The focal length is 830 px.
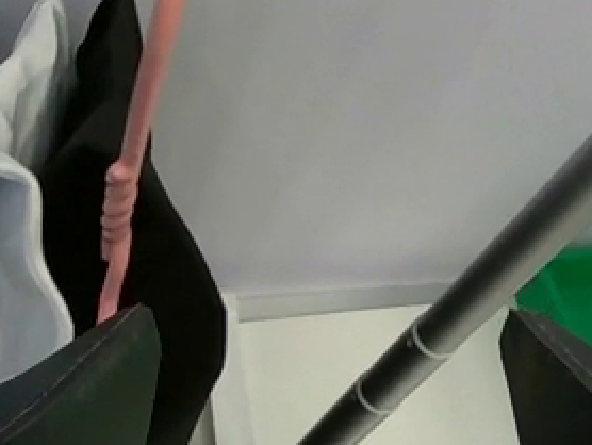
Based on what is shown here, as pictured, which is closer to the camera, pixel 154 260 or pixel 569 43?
pixel 154 260

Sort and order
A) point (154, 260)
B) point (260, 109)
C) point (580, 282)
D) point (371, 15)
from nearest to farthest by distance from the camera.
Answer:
point (154, 260), point (371, 15), point (260, 109), point (580, 282)

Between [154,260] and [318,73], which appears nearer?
[154,260]

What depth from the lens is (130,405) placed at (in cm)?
13.3

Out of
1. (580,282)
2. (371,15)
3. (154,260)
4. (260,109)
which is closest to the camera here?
(154,260)

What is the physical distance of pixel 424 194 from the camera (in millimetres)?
658

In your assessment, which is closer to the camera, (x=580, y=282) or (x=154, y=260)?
(x=154, y=260)

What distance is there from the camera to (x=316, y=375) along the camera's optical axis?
2.284 ft

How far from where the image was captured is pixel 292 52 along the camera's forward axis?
1.566 ft

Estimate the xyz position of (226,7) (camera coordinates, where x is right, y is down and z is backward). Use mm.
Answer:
(-35, -112, -433)

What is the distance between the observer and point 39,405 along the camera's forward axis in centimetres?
9.7

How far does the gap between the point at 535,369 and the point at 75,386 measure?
69mm

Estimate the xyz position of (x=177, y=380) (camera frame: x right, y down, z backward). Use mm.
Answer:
(-27, 36, -192)

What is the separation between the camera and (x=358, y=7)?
46.0cm

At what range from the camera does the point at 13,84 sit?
10.61 inches

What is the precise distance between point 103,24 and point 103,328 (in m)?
0.235

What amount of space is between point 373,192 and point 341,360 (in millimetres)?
165

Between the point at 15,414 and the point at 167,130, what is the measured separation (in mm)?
420

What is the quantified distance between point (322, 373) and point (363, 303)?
0.090 meters

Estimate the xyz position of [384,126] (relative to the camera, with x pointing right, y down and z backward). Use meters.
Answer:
(0.061, -0.065, -0.565)

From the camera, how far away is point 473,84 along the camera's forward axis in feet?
1.816

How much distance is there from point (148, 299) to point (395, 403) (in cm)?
21.9

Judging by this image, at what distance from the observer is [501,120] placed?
23.57 inches
